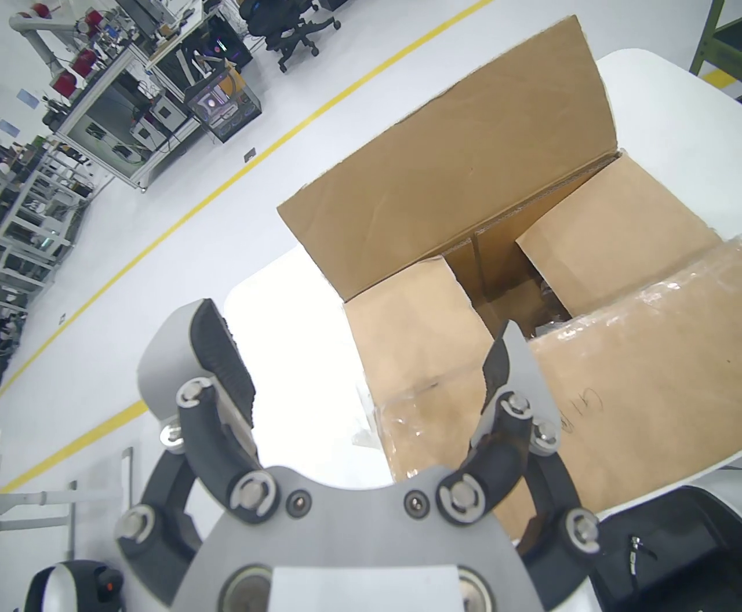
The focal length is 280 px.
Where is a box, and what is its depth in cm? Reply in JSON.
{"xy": [526, 130], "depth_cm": 23.3}
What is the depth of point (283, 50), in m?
2.32
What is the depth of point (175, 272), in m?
1.95
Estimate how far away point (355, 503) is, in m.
0.06
